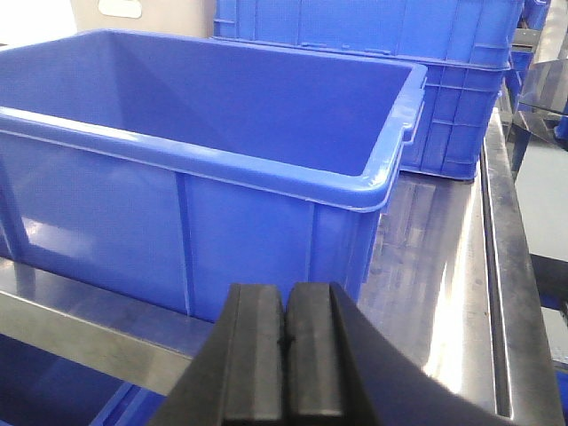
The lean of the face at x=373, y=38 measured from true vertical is 2 degrees.
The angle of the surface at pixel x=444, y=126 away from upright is 4 degrees.
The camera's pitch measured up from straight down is 59 degrees.
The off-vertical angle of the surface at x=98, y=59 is 1 degree.
